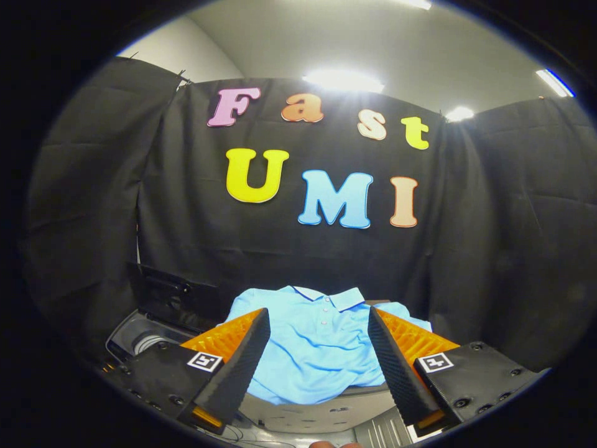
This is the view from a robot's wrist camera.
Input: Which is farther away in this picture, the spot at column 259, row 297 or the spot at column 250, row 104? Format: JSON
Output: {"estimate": "spot at column 250, row 104"}
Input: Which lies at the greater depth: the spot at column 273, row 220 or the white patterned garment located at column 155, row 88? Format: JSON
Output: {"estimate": null}
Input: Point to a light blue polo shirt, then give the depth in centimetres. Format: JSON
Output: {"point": [319, 342], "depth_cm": 27}
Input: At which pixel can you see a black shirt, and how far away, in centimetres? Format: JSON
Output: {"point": null, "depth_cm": null}
